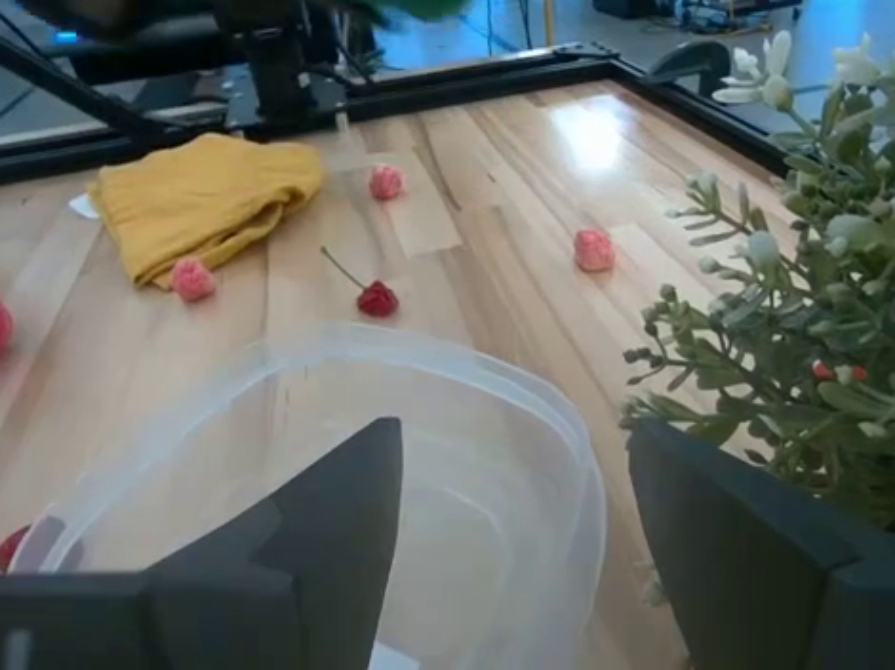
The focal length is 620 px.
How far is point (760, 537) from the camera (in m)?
0.070
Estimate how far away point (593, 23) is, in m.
4.197
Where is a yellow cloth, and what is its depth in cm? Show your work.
Pixel: (195, 202)
Edges: (115, 237), (311, 148)
Span in pixels = sqrt((311 - 115)^2 + (237 - 148)^2) = 215 px
Actual span: about 16.5 cm
Depth = focal length * actual span / span in pixels = 620 * 16.5 / 215 = 47.6 cm
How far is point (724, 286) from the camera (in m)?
0.367
